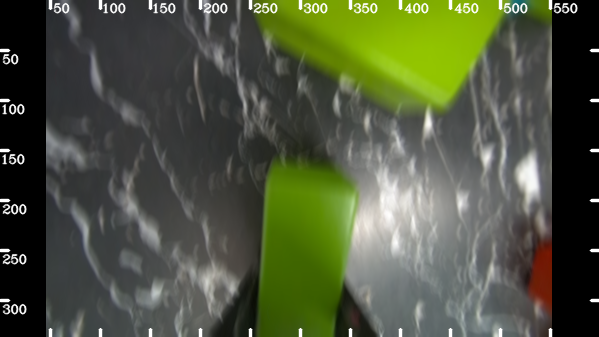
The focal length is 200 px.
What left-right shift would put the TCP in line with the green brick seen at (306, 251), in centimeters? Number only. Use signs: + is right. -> +0.3
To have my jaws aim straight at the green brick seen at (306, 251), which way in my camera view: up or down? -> up
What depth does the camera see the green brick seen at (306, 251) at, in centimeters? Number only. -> 6.8
